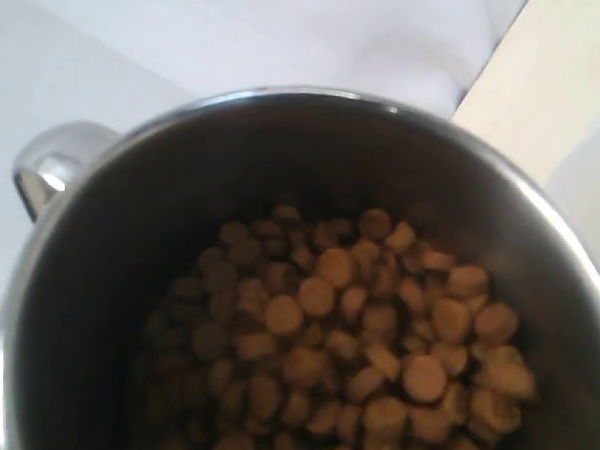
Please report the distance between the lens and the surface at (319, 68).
351 mm
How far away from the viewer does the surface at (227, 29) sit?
319 mm
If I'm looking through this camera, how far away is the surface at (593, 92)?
329 mm
